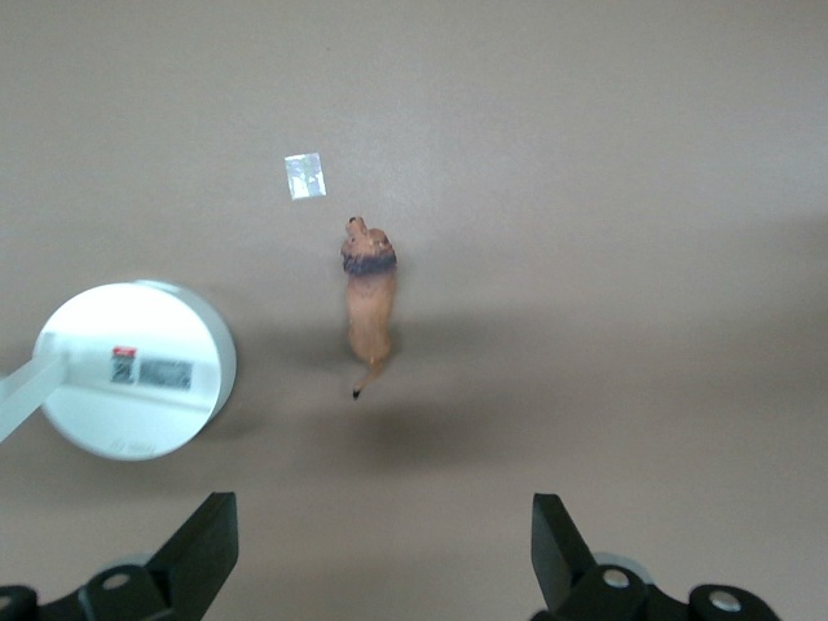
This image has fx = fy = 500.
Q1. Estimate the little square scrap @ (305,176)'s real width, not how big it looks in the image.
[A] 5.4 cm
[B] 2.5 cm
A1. [B] 2.5 cm

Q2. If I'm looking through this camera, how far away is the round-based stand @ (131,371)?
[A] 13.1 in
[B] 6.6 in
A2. [A] 13.1 in

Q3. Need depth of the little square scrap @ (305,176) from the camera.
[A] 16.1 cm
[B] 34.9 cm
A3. [B] 34.9 cm

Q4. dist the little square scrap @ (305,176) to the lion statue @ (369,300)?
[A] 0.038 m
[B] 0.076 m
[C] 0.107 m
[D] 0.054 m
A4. [C] 0.107 m

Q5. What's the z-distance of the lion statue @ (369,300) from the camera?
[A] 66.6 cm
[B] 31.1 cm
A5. [B] 31.1 cm

